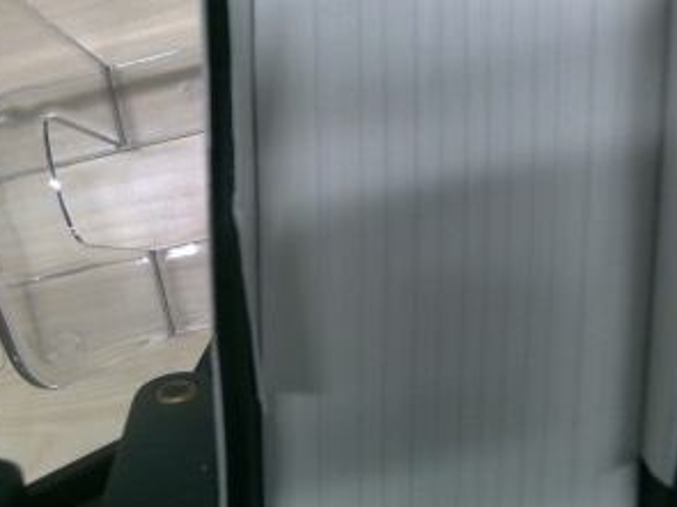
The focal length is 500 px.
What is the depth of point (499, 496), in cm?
6.1
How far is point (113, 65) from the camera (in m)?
0.253
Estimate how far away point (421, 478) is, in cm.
6.1
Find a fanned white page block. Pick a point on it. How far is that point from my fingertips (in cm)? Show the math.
Where the fingertips would meet: at (384, 308), depth ≈ 11.4 cm
Fanned white page block: at (450, 122), depth ≈ 5.5 cm
Forward = object depth − fingertip depth = 5.5 − 11.4 = -5.9 cm
Right of the fingertips ≈ 0.3 cm
Down from the fingertips ≈ -2.5 cm
Distance = √(forward² + right² + down²) = √((-5.9)² + 0.3² + (-2.5)²) = 6.4 cm
